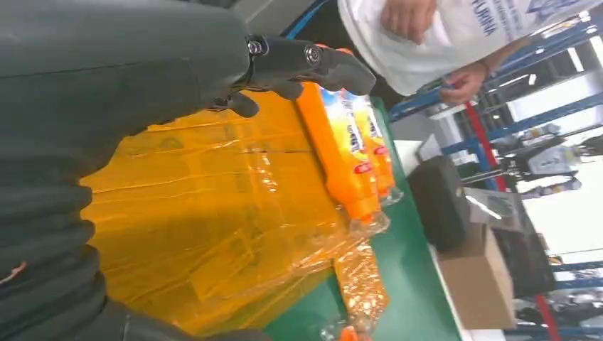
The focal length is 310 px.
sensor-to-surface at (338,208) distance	49.5 centimetres
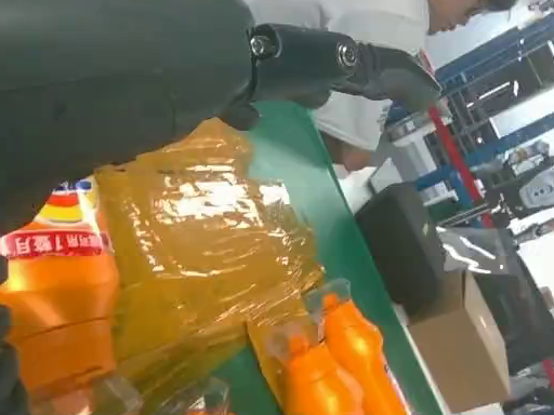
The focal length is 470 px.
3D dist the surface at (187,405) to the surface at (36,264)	15.6 centimetres
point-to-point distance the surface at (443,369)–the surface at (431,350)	4.4 centimetres
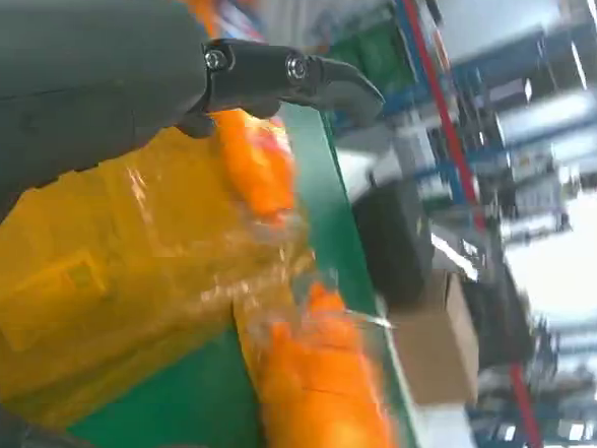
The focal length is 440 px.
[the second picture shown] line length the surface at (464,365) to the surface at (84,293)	80.4 centimetres
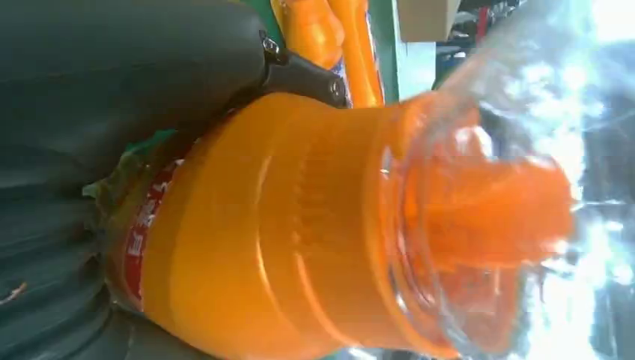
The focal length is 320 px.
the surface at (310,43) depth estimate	38.4 centimetres
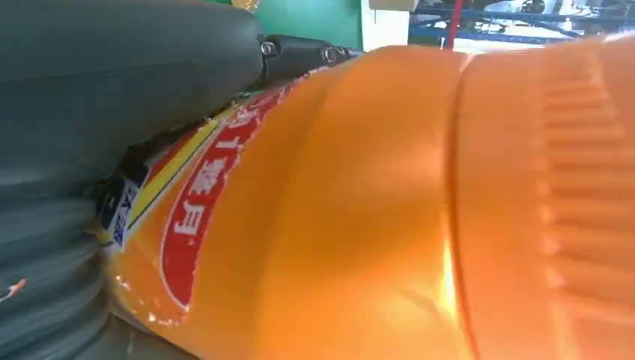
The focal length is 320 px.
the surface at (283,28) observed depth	54.0 centimetres
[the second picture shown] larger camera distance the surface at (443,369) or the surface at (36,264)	the surface at (443,369)
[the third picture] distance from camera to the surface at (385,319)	87.0 centimetres
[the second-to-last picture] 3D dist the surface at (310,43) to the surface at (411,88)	76.4 centimetres
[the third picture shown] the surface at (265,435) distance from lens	41.6 centimetres
